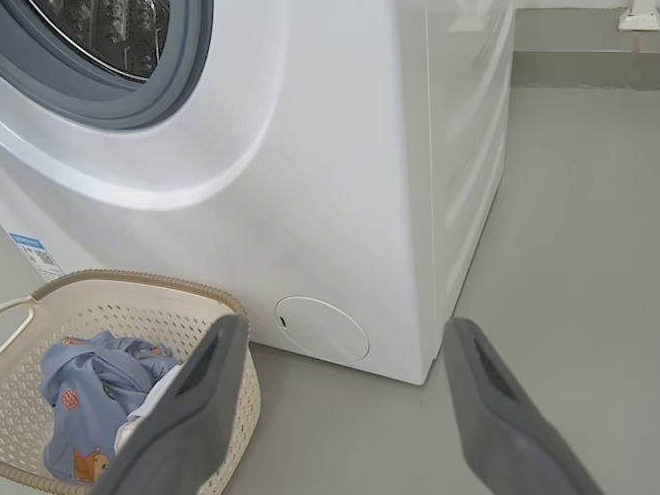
Q1. So how far away from us is the spot at [456, 153] in this picture (millimeters)?
A1. 440

Q2. So how far away from us is the clothes near [90, 393] in this picture (millimeters)?
A2. 470

Q3. So how far away from us is the spot at [4, 217] in this picture (millimeters)?
A3. 636

Q4. So how far away from us is the spot at [561, 239] in this picture (millimeters)?
A4. 651

